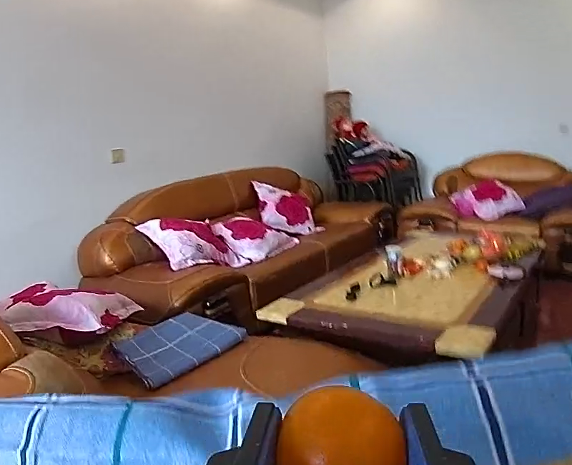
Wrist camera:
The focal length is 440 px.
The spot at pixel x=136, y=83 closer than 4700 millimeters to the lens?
Yes

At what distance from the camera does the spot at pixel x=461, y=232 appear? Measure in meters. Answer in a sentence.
The distance between the lens and the spot at pixel x=461, y=232 is 2.560 meters.

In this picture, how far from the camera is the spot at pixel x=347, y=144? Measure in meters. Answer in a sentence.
The camera sees the spot at pixel x=347, y=144 at a depth of 3.856 meters.

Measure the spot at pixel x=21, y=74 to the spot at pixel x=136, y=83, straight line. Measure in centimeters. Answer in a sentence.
The real-world distance between the spot at pixel x=21, y=74 and the spot at pixel x=136, y=83 is approximately 80.5 centimeters.

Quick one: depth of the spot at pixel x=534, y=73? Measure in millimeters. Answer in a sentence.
From where the picture was taken, the spot at pixel x=534, y=73 is about 3245 millimeters away.

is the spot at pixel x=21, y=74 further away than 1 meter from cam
Yes

